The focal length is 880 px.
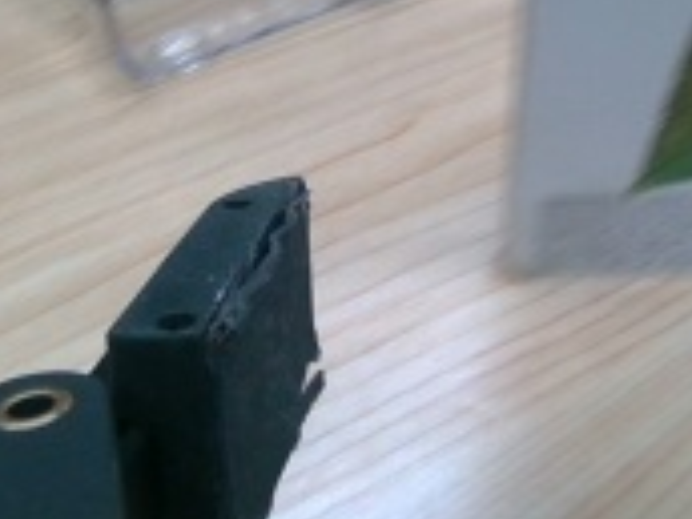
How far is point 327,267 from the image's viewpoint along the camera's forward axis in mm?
186

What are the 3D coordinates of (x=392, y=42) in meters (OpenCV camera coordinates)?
(0.013, -0.062, 0.244)

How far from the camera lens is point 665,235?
0.570 ft

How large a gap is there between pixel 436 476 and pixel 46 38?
175mm

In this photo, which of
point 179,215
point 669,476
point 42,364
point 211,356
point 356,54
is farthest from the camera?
point 356,54

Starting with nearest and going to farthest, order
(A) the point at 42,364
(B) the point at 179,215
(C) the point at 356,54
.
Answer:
(A) the point at 42,364 → (B) the point at 179,215 → (C) the point at 356,54

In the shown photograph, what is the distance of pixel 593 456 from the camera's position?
0.151 m

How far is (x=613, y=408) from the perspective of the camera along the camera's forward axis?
15.7 cm

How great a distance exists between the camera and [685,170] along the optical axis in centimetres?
16.3

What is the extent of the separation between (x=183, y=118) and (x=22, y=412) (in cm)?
16.3

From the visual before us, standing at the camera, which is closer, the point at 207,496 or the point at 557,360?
the point at 207,496

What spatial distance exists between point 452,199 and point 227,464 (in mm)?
132

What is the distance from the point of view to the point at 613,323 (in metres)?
0.170

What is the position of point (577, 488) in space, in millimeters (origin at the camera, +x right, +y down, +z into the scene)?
(39, 39, 147)

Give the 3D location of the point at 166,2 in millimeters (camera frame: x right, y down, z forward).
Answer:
(-52, -76, 260)

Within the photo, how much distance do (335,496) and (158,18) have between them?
160 mm

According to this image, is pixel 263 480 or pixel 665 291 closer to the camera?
pixel 263 480

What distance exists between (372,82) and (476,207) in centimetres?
5.5

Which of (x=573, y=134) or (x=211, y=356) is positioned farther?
(x=573, y=134)

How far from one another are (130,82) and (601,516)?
0.162 m

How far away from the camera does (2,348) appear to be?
0.177 metres

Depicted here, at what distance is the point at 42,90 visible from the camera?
0.235m

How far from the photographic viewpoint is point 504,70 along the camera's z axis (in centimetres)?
23.3
